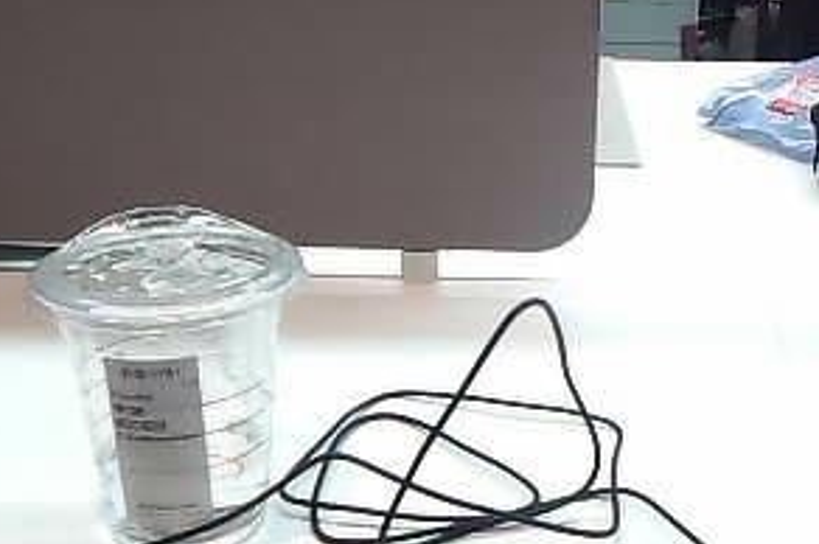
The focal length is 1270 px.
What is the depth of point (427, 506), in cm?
50.9
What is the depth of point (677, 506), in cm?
51.5
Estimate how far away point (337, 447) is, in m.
0.557
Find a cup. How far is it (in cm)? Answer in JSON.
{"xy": [166, 293], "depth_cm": 43.8}
